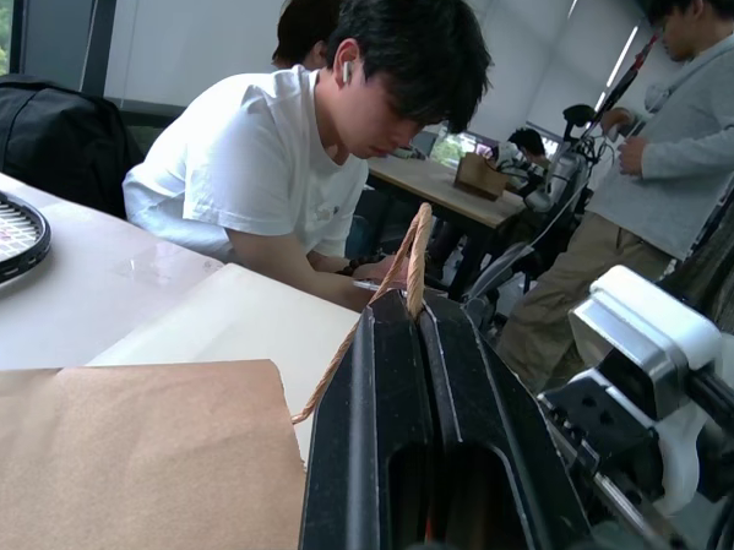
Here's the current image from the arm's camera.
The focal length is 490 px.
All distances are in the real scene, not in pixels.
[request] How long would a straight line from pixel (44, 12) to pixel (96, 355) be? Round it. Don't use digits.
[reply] One hundred ten centimetres
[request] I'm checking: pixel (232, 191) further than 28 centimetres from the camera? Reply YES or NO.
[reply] YES
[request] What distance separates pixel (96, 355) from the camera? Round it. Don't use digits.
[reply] Thirty-eight centimetres
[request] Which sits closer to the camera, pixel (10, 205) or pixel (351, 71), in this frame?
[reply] Pixel (10, 205)
